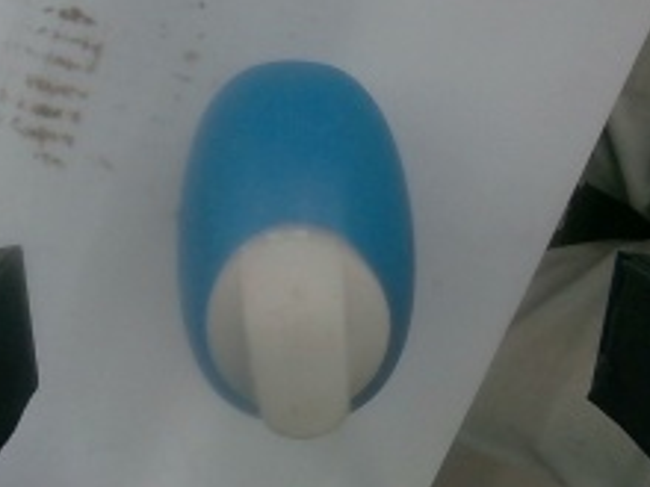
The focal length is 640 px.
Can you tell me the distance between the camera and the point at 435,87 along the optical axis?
0.292 m

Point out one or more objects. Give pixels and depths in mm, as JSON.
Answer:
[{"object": "bottle", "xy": [296, 243], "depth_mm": 116}]

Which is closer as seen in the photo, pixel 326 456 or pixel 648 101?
pixel 326 456

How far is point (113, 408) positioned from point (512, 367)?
0.958ft

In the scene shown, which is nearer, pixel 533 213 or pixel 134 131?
pixel 134 131

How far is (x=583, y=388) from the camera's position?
1.524 ft

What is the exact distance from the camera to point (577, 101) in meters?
0.298

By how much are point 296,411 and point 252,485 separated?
238mm

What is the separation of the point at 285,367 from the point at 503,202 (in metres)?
0.219

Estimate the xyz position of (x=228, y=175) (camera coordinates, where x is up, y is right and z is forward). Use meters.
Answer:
(0.015, -0.021, 0.136)

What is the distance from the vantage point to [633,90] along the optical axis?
0.435m

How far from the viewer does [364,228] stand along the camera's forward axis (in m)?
0.129

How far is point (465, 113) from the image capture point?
0.968 ft

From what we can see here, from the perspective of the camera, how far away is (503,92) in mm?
295

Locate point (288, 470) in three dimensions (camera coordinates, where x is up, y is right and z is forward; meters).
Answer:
(-0.115, -0.020, 0.325)

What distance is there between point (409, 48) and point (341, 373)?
0.212 meters

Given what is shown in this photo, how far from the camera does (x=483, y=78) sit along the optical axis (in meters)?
0.292

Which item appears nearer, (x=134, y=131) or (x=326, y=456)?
(x=134, y=131)
